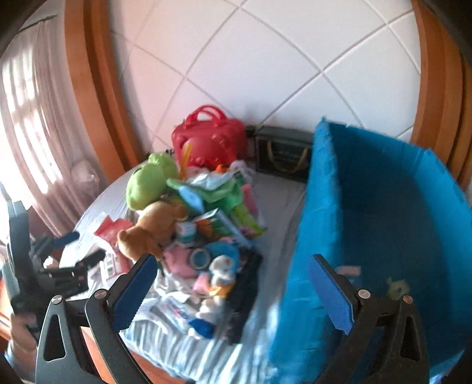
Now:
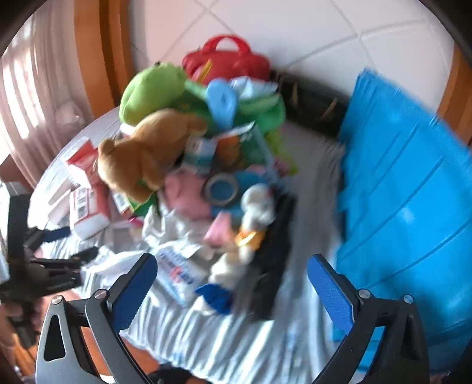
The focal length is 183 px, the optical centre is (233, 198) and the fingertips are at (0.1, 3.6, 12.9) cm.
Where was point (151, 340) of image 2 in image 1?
[161, 356]
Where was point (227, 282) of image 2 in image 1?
[208, 318]
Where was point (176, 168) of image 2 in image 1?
[172, 243]
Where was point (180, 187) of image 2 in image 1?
[174, 258]
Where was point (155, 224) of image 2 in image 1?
[162, 281]
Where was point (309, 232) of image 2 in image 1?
[274, 280]
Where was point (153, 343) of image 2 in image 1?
[163, 358]
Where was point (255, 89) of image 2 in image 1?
[214, 182]
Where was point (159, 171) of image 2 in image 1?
[159, 249]
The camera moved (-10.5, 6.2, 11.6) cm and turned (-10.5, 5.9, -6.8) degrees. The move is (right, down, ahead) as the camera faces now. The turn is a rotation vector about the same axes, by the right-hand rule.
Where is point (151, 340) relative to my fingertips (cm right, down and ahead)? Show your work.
Same point in image 1: (161, 356)
Lens distortion: too large to triangulate
Depth by eye ≈ 20.3 cm
Right of the camera ≈ -13.2 cm
Down from the camera ≈ 22.5 cm
Offset = (right, down, depth) − fingertips = (-13.2, 22.5, 20.3) − (0.1, 3.6, 12.9) = (-13.3, 18.9, 7.4) cm
Between the fingers? no
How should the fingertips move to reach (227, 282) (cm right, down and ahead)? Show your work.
Same point in image 1: (208, 318)
Lens distortion: too large to triangulate
Depth by eye ≈ 25.0 cm
Right of the camera ≈ -1.0 cm
Down from the camera ≈ 12.4 cm
Offset = (right, down, depth) − fingertips = (-1.0, 12.4, 25.0) − (0.1, 3.6, 12.9) = (-1.1, 8.8, 12.1) cm
Between the fingers? no
